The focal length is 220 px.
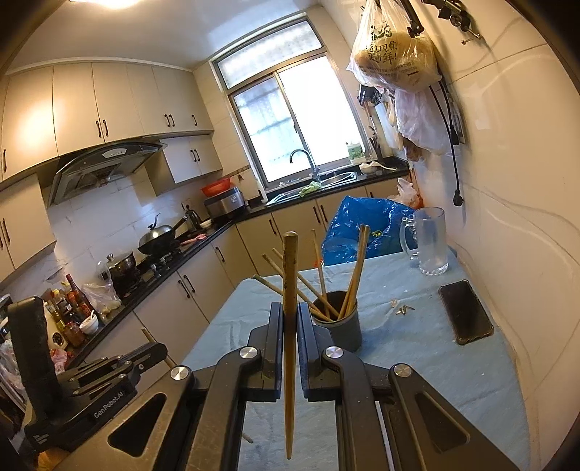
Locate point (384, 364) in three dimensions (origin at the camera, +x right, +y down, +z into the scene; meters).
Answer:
(0.163, 0.190, 0.307)

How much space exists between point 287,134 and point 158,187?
130.7 cm

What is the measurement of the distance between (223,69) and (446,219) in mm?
2533

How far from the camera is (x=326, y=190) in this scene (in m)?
1.474

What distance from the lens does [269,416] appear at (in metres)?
0.288

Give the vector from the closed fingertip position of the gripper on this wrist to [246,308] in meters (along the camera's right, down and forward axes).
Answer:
(-0.114, 0.132, 0.491)

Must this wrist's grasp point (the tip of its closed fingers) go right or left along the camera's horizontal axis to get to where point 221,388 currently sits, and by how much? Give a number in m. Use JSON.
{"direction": "left", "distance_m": 0.021}

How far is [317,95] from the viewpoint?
169.8cm

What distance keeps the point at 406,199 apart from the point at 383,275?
0.800 m

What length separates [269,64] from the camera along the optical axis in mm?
1674

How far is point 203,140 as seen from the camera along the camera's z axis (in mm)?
1939

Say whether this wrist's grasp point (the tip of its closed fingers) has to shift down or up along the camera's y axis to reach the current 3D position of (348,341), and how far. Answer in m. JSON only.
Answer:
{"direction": "down", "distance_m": 0.118}

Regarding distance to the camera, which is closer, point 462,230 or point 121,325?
point 462,230

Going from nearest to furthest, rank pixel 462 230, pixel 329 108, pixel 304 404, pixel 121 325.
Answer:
pixel 304 404 < pixel 462 230 < pixel 121 325 < pixel 329 108

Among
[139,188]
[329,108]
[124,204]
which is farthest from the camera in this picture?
[329,108]

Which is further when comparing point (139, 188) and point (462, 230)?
point (139, 188)

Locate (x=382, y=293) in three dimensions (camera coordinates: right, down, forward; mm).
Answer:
(222, 99, 471)

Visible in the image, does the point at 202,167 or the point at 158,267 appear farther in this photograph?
the point at 202,167

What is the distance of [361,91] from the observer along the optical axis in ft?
3.768

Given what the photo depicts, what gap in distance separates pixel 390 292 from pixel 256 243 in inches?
57.67

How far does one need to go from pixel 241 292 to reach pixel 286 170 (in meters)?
1.725

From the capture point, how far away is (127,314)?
833 millimetres

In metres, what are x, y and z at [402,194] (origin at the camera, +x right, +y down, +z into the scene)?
(0.660, -0.314, 1.112)

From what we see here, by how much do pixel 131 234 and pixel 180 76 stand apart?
1.635 metres

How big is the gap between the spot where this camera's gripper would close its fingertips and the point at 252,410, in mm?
305

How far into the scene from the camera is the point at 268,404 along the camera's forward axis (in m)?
0.312

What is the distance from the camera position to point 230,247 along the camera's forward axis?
1710 millimetres
